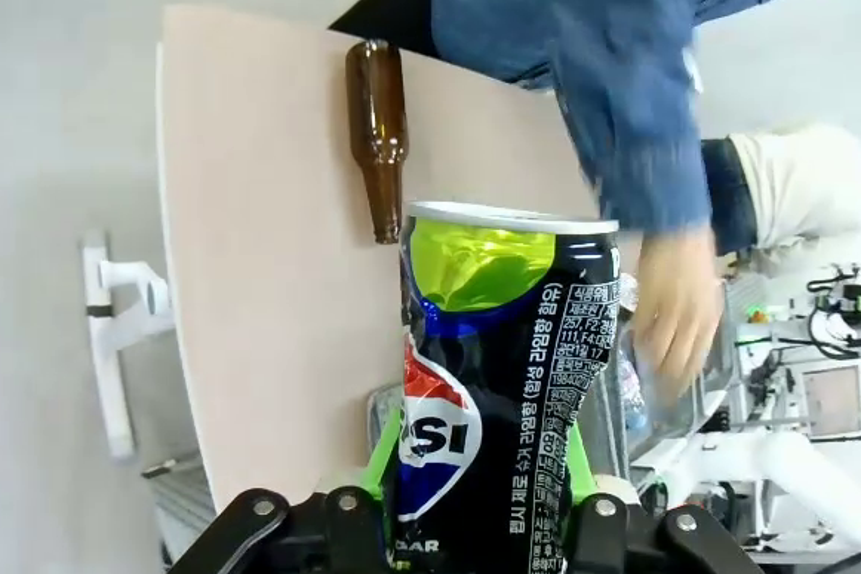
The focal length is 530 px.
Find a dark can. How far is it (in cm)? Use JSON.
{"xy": [509, 377], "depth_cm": 11.1}
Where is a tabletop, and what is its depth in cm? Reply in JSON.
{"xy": [261, 272], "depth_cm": 42.5}
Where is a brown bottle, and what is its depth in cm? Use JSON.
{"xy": [377, 132], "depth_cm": 48.2}
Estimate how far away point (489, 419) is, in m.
0.114
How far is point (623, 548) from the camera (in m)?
0.098
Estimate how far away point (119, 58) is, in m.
1.032
